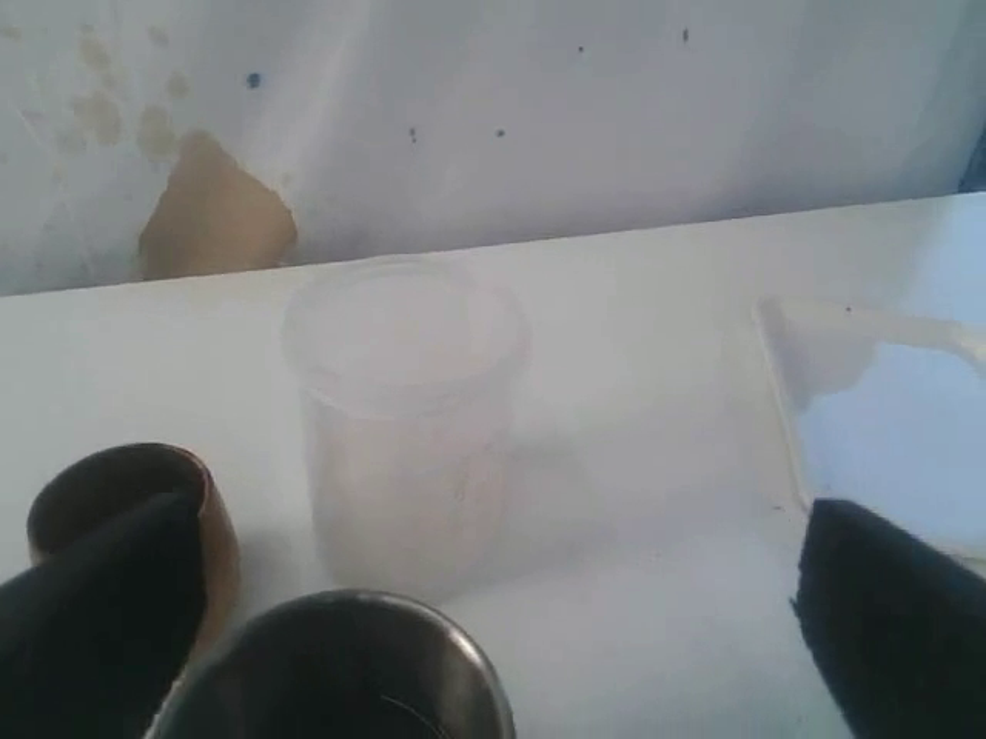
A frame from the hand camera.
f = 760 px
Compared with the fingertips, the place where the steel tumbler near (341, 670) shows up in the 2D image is lower.
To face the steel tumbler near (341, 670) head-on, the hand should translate 5 cm to the left and 11 cm down.
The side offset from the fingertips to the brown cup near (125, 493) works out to 16 cm to the left.
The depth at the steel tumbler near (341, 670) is 24 cm.
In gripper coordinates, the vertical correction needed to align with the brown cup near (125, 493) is 11 cm down.
